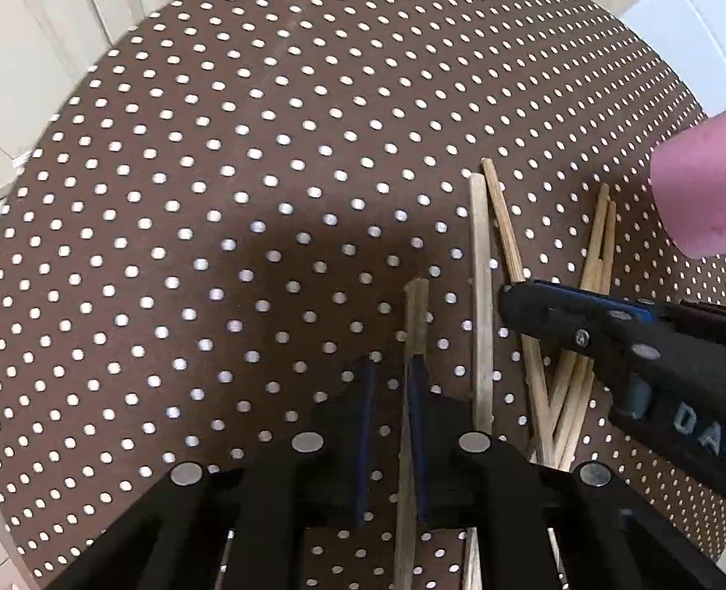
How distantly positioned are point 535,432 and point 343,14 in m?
0.199

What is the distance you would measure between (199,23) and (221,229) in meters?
0.097

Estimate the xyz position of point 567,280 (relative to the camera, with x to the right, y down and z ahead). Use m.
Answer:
(0.089, -0.006, 0.155)

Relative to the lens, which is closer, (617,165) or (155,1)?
(617,165)

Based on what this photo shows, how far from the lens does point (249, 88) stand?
13.2 cm

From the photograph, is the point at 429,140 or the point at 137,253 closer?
the point at 137,253

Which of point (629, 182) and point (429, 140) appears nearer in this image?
point (429, 140)

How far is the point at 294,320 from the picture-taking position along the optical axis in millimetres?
129

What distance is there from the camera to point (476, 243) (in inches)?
5.69

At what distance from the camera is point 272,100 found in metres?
0.134

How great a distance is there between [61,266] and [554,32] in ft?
0.898

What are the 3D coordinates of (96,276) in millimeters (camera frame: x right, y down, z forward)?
(-94, -5, 115)

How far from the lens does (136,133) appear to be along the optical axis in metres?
0.122

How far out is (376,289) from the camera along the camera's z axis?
136 millimetres

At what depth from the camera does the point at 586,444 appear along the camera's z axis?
5.88 inches

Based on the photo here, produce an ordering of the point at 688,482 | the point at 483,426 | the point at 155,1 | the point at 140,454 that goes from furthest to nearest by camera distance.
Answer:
the point at 155,1 → the point at 688,482 → the point at 483,426 → the point at 140,454

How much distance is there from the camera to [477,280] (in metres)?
0.143

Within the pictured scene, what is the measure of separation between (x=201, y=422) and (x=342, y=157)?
10.6cm

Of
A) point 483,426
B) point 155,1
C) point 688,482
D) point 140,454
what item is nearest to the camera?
point 140,454

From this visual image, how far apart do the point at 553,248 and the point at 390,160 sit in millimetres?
79

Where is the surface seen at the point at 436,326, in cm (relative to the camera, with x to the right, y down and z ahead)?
(2.6, 1.1, 13.9)

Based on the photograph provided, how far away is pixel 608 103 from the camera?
6.91 inches
